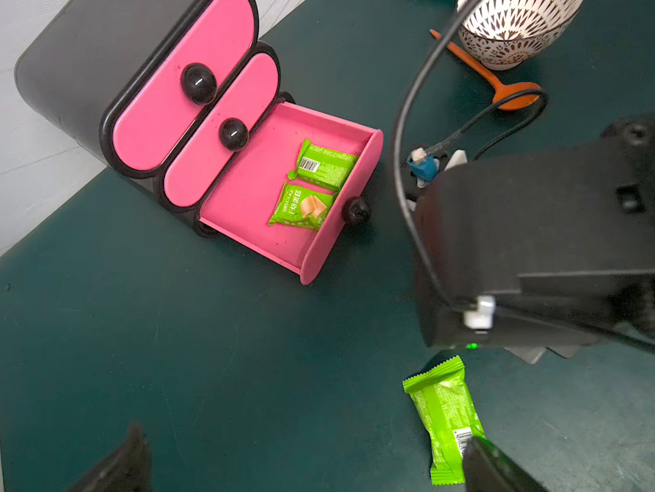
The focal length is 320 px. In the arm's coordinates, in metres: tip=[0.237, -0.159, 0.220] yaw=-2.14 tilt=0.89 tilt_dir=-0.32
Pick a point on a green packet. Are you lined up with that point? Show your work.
Green packet: pixel (437, 390)
Spot straight below the gripper: (378, 427)
Error right in the picture: about 0.051 m
Error up in the picture: about 0.027 m
Picture right, in the arm's axes = (cos(yaw), sin(yaw)) = (cos(-2.14), sin(-2.14)) = (-0.539, -0.842)
Picture up, in the arm's axes = (-sin(yaw), cos(yaw)) = (0.842, -0.539)
Move = error right * picture right + error up * picture up = 0.051 * (-0.539, -0.842) + 0.027 * (0.842, -0.539) = (-0.005, -0.057) m
New position = tip + move = (0.237, -0.159) + (-0.005, -0.057) = (0.232, -0.216) m
Length of the move = sqrt((-0.005)^2 + (-0.057)^2) = 0.057 m
Lined up (within 0.02 m)? 0.057 >= 0.02, so no
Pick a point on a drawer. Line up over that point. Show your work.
Drawer: pixel (160, 114)
Spot straight below the gripper: (378, 427)
Error right in the picture: about -0.148 m
Error up in the picture: about 0.231 m
Picture right, in the arm's axes = (cos(yaw), sin(yaw)) = (cos(-2.14), sin(-2.14)) = (-0.539, -0.842)
Picture up, in the arm's axes = (-sin(yaw), cos(yaw)) = (0.842, -0.539)
Move = error right * picture right + error up * picture up = -0.148 * (-0.539, -0.842) + 0.231 * (0.842, -0.539) = (0.274, 0.000) m
New position = tip + move = (0.237, -0.159) + (0.274, 0.000) = (0.511, -0.159) m
Length of the move = sqrt(0.274^2 + 0.000^2) = 0.274 m
Lined up before the move (within 0.02 m)? 0.274 >= 0.02, so no
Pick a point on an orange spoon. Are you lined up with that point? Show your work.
Orange spoon: pixel (503, 89)
Spot straight below the gripper: (378, 427)
Error right in the picture: about 0.160 m
Error up in the picture: about 0.312 m
Picture right, in the arm's axes = (cos(yaw), sin(yaw)) = (cos(-2.14), sin(-2.14)) = (-0.539, -0.842)
Picture up, in the arm's axes = (-sin(yaw), cos(yaw)) = (0.842, -0.539)
Move = error right * picture right + error up * picture up = 0.160 * (-0.539, -0.842) + 0.312 * (0.842, -0.539) = (0.176, -0.303) m
New position = tip + move = (0.237, -0.159) + (0.176, -0.303) = (0.413, -0.462) m
Length of the move = sqrt(0.176^2 + (-0.303)^2) = 0.350 m
Lined up (within 0.02 m)? 0.350 >= 0.02, so no
